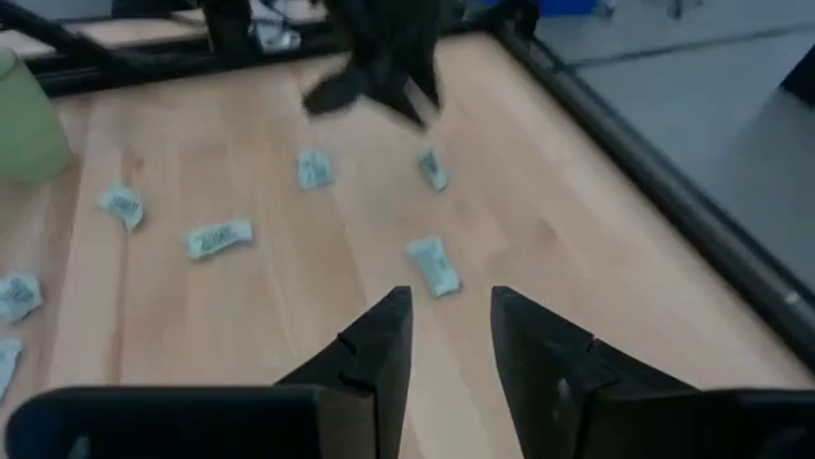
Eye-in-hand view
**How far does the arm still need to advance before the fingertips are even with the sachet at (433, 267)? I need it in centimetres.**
about 22.7 centimetres

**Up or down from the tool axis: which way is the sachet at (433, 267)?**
down

